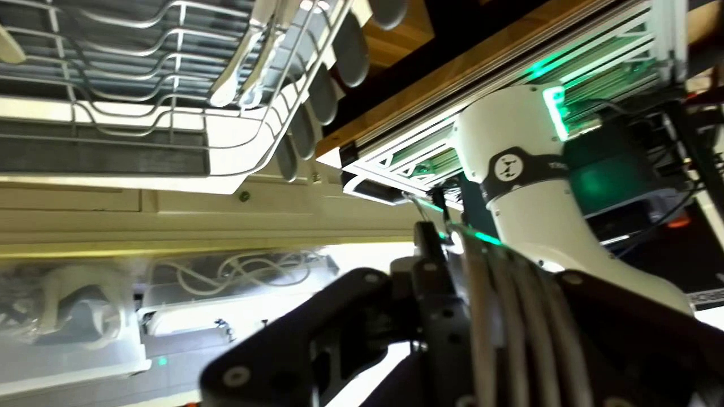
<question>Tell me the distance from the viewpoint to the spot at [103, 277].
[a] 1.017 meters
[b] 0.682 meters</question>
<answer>[a]</answer>
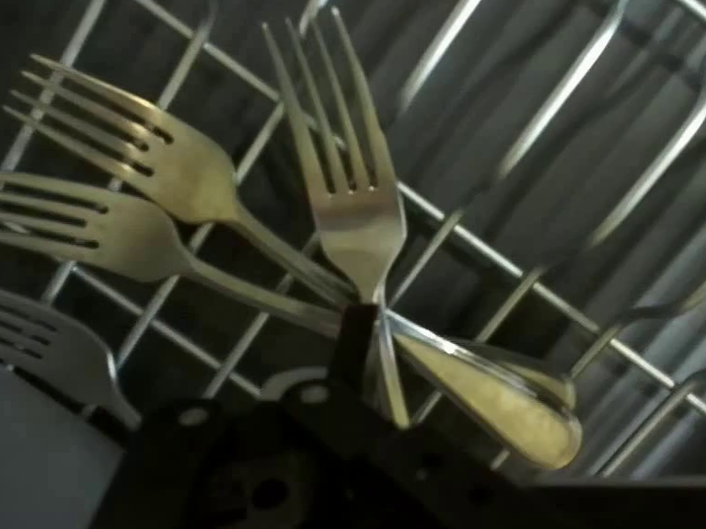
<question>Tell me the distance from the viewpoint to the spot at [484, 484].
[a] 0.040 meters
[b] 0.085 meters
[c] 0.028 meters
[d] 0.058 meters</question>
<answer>[b]</answer>
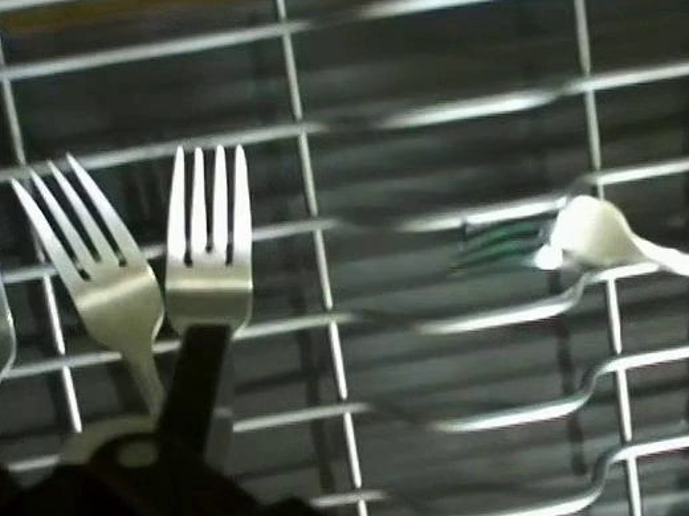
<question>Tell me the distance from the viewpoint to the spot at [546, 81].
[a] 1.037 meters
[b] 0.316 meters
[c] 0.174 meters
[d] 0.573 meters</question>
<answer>[b]</answer>
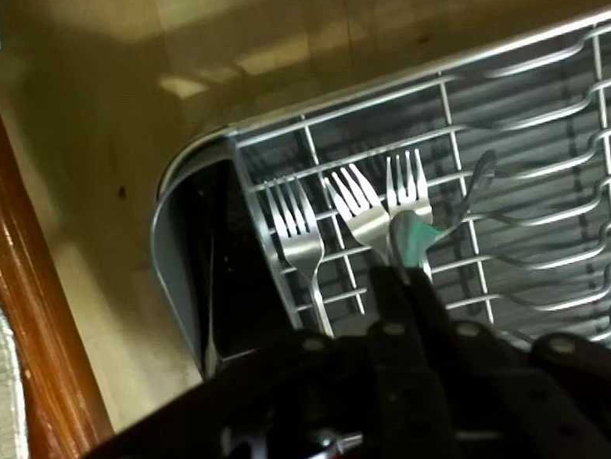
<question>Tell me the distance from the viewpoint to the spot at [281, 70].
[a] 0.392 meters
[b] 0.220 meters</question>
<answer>[a]</answer>
